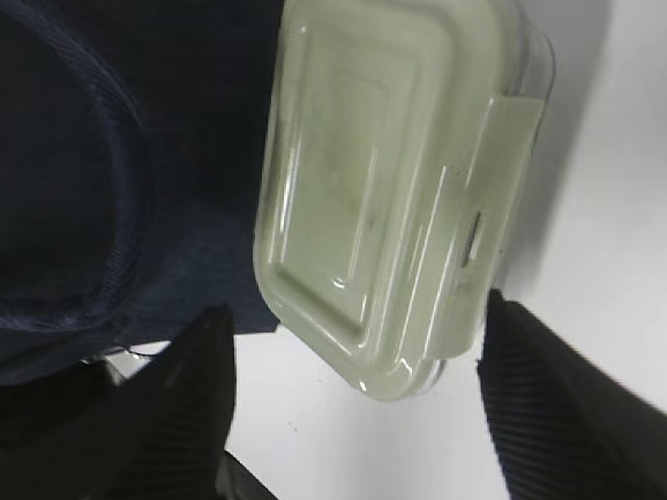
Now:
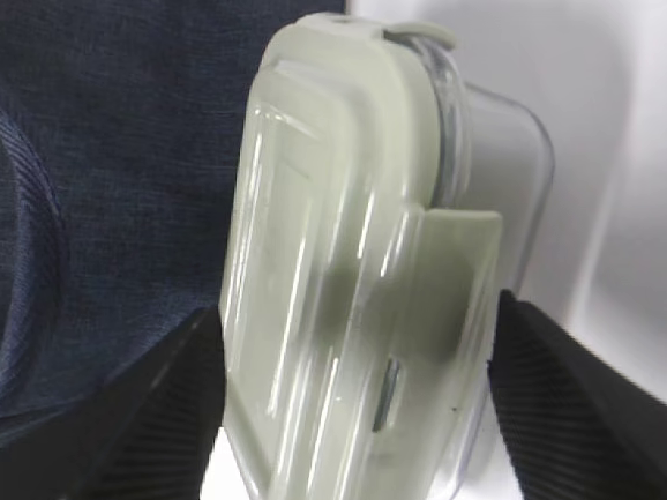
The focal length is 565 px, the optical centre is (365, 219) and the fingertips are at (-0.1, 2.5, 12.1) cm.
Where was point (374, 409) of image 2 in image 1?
[462, 251]
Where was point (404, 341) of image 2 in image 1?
[484, 197]
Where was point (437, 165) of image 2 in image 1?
[514, 63]
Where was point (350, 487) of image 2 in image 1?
[442, 313]
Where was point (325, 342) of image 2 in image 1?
[418, 210]
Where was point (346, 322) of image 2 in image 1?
[436, 192]
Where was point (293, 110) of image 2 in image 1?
[359, 27]
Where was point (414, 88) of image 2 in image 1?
[498, 6]
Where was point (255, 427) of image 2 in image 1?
[328, 298]
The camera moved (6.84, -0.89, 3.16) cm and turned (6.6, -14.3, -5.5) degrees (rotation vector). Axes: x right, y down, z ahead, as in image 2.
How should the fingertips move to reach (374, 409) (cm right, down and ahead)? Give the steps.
Same point in image 1: (462, 251)
Lens distortion: small
With the camera's turn undone = (462, 251) rotated by (-6.6, 14.3, 5.5) degrees = (612, 340)
Parallax in x = 612 − 374 = 238 px
Pixels from centre = 612 − 365 = 247 px
Depth = (focal length × move right − pixels from centre × move ahead) ÷ parallax = (565 × 6.84 − 247 × 3.16) ÷ 238 = (3864.6 − 780.52) ÷ 238 = 3084.08 ÷ 238 = 13.0 cm
Right of the camera = (x − centre x) × depth ÷ focal length = (374 − 365) × 13.0 ÷ 565 = 0.2 cm
Down from the camera = (y − centre y) × depth ÷ focal length = (409 − 219) × 13.0 ÷ 565 = 4.4 cm
Offset = (right, down, depth) − fingertips = (0.2, 4.4, 13.0) − (-0.1, 2.5, 12.1) = (0.3, 1.9, 0.9) cm
Is that point where the fingertips would close? no
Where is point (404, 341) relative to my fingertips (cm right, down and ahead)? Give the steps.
Same point in image 1: (484, 197)
Lens distortion: small
With the camera's turn undone = (484, 197) rotated by (-6.6, 14.3, 5.5) degrees = (642, 283)
Parallax in x = 642 − 404 = 238 px
Pixels from centre = 642 − 365 = 277 px
Depth = (focal length × move right − pixels from centre × move ahead) ÷ parallax = (565 × 6.84 − 277 × 3.16) ÷ 238 = (3864.6 − 875.32) ÷ 238 = 2989.28 ÷ 238 = 12.6 cm
Right of the camera = (x − centre x) × depth ÷ focal length = (404 − 365) × 12.6 ÷ 565 = 0.9 cm
Down from the camera = (y − centre y) × depth ÷ focal length = (341 − 219) × 12.6 ÷ 565 = 2.7 cm
Offset = (right, down, depth) − fingertips = (0.9, 2.7, 12.6) − (-0.1, 2.5, 12.1) = (1.0, 0.2, 0.5) cm
Is that point where the fingertips would close? yes
